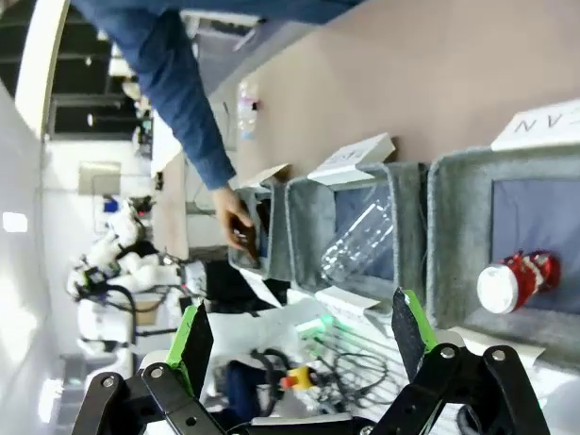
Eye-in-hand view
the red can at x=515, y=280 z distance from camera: 26.3 centimeters.
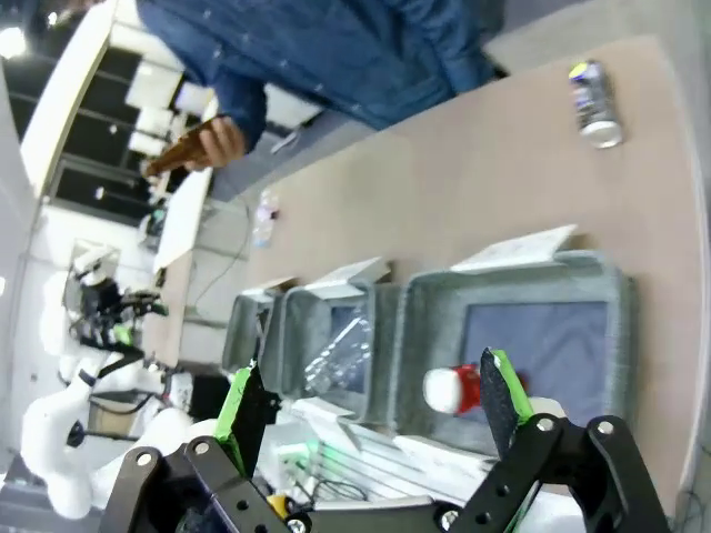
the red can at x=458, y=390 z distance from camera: 39.7 centimeters.
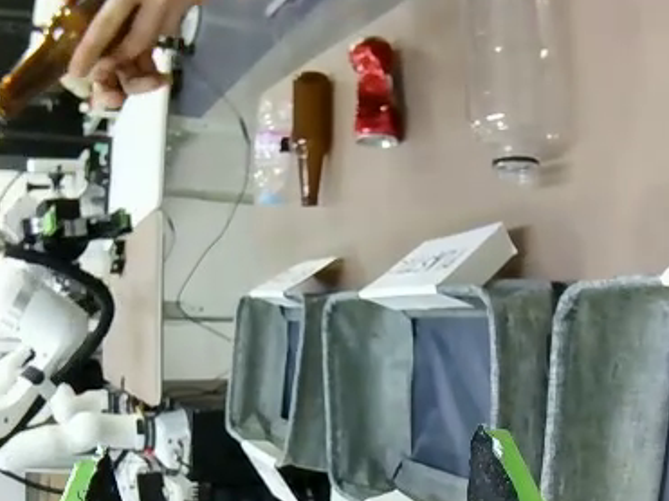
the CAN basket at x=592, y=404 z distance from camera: 42.7 centimeters.
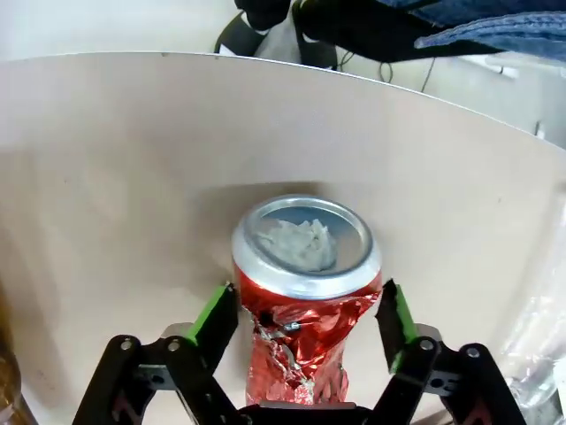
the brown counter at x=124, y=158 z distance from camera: 11.0 centimeters.
